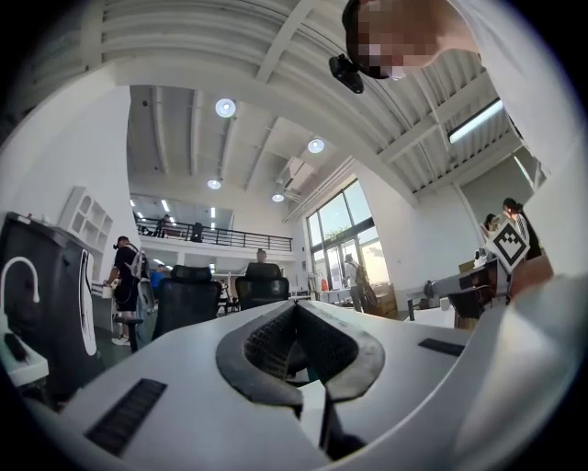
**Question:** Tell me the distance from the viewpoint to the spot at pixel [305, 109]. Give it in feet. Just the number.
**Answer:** 4

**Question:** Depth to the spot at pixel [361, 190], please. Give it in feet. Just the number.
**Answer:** 16

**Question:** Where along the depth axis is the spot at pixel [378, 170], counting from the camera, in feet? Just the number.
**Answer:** 6

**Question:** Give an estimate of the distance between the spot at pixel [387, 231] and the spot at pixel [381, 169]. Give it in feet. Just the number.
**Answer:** 8

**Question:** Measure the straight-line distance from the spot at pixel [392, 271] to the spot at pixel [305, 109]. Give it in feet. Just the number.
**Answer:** 14

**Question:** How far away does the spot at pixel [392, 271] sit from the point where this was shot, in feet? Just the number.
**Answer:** 11

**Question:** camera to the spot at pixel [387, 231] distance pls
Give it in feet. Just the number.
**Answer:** 12

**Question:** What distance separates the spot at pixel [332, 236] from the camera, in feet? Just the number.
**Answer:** 19

